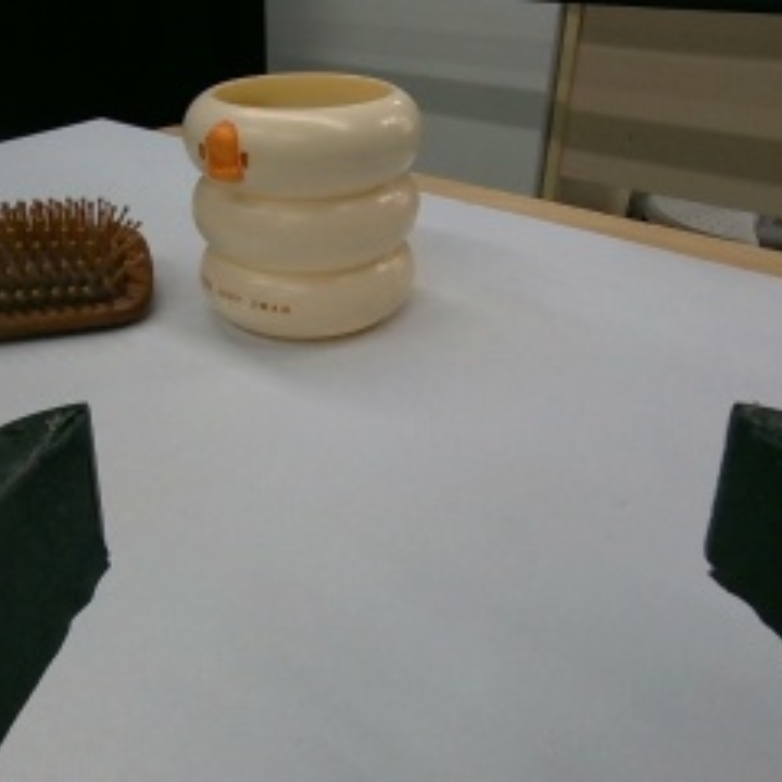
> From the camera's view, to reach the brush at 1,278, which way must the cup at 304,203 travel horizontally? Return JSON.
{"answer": "left"}
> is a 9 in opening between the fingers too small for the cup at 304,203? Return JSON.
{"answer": false}
